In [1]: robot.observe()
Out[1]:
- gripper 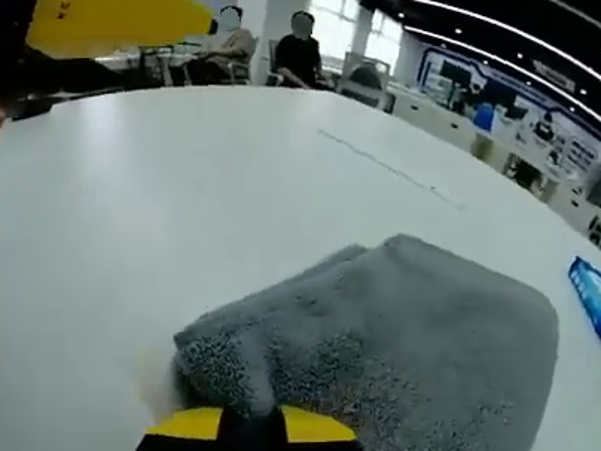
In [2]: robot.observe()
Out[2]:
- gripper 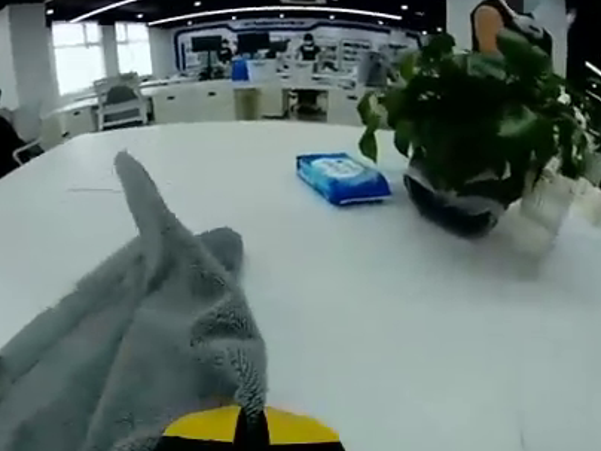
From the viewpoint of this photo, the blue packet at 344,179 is 50 cm away.
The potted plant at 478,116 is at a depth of 33 cm.
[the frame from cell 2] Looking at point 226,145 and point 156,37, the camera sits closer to point 226,145.
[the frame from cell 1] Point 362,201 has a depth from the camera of 36 cm.
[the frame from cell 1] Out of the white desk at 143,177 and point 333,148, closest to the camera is the white desk at 143,177.
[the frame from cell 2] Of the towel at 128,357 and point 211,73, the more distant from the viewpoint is point 211,73.
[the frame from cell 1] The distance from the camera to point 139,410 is 11 cm.
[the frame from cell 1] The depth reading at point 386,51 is 597 cm.
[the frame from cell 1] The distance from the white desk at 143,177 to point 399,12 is 721 cm.
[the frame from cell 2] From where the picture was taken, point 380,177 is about 51 cm away.
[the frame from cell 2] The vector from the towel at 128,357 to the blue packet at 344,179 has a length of 40 cm.
